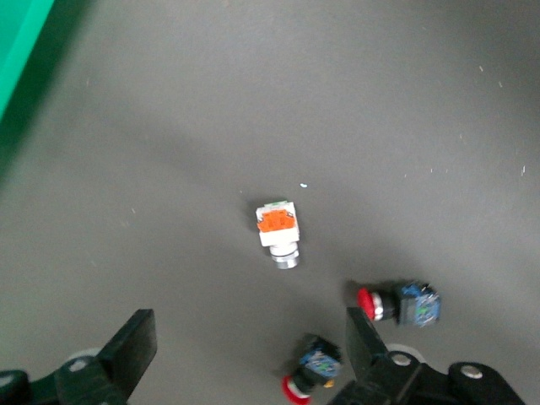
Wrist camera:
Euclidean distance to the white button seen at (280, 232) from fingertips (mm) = 156
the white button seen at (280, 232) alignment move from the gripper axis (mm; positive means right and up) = [18, 24]
